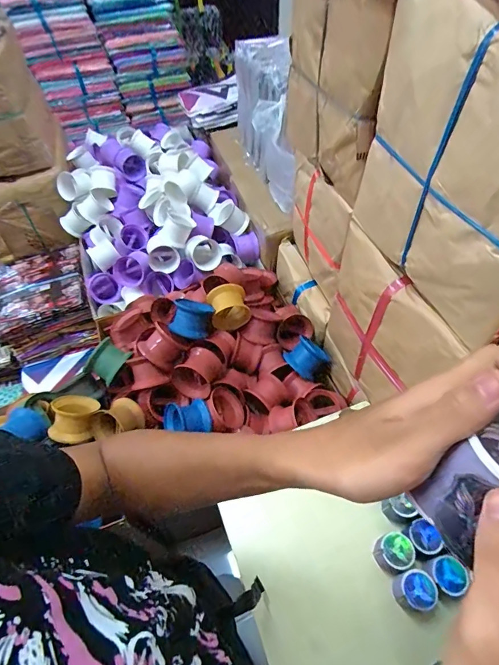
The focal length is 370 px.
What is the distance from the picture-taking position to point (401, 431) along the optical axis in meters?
0.193

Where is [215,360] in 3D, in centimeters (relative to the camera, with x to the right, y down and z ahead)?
(-9.0, 7.5, 98.4)

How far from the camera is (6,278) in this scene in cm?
163.7

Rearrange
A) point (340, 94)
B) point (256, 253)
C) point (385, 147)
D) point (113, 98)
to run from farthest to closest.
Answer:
point (113, 98)
point (256, 253)
point (340, 94)
point (385, 147)

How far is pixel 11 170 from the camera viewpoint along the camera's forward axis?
4.824 ft

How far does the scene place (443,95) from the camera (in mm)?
443

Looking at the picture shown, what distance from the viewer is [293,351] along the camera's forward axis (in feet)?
3.380

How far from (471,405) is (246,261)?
126.7 cm

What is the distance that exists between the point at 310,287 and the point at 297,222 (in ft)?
0.670

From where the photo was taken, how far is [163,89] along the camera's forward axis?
2.385 meters

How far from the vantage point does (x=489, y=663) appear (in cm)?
15.0

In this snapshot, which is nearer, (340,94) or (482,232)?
(482,232)

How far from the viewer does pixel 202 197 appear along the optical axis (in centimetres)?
134.7

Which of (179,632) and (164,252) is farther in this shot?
(164,252)

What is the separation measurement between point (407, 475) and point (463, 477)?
2.5cm

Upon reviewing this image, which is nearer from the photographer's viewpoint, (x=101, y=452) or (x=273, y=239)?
(x=101, y=452)

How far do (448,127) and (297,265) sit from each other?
76.2 centimetres

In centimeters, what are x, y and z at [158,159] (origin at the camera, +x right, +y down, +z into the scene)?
(-36.0, -68.8, 147.5)

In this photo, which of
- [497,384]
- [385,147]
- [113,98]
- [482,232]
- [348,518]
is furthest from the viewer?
[113,98]

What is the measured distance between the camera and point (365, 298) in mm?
739

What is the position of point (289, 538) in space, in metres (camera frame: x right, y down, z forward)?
(0.082, 0.427, 0.769)

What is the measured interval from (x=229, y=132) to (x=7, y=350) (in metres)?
1.303

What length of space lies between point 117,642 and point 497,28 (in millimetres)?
635
